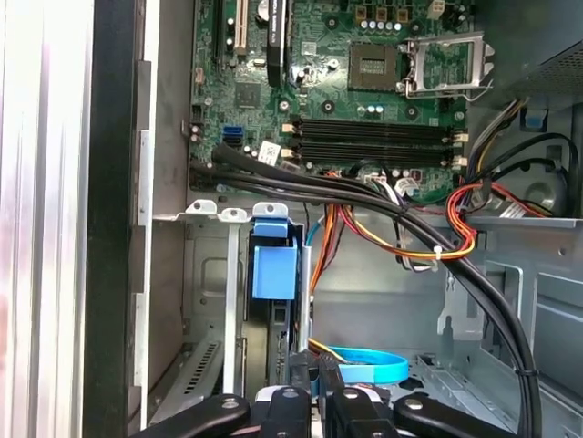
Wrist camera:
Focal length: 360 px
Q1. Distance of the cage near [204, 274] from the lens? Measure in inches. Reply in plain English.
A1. The cage near [204, 274] is at a depth of 13.1 inches.

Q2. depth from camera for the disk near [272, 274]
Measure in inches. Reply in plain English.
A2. The image puts the disk near [272, 274] at a depth of 7.1 inches.

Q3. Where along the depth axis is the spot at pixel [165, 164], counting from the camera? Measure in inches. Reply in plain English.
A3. The spot at pixel [165, 164] sits 10.3 inches from the camera.

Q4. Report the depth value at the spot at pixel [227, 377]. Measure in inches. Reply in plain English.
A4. In this image, the depth of the spot at pixel [227, 377] is roughly 7.3 inches.

